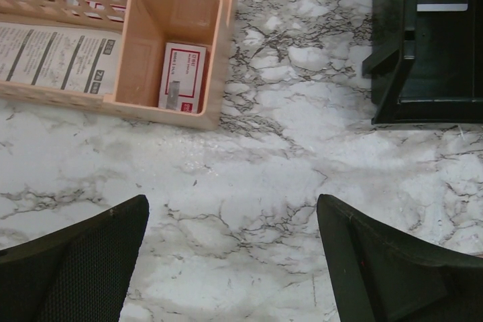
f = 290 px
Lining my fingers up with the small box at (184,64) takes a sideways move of 4.9cm to the left.
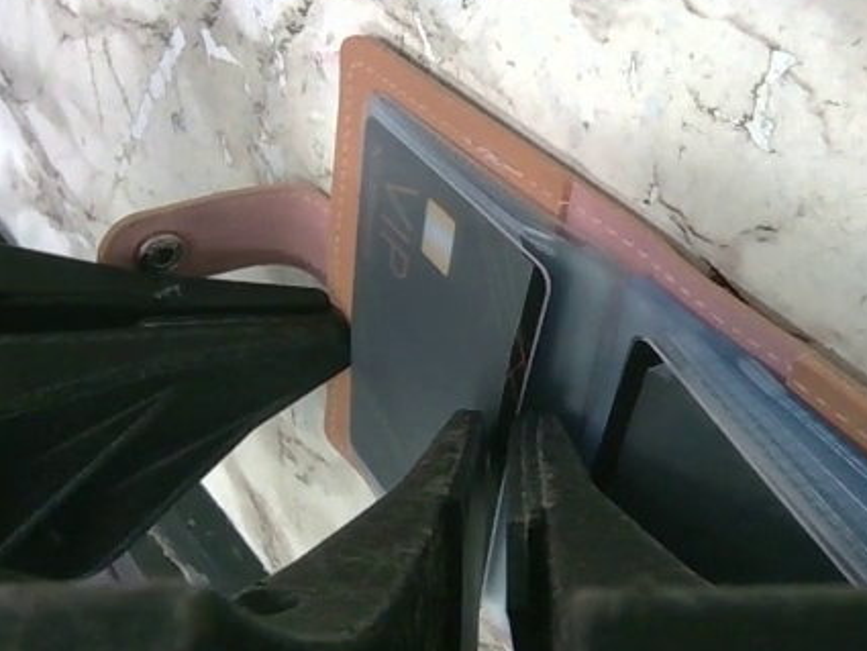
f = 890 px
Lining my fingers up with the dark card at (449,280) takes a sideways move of 0.9cm to the left.
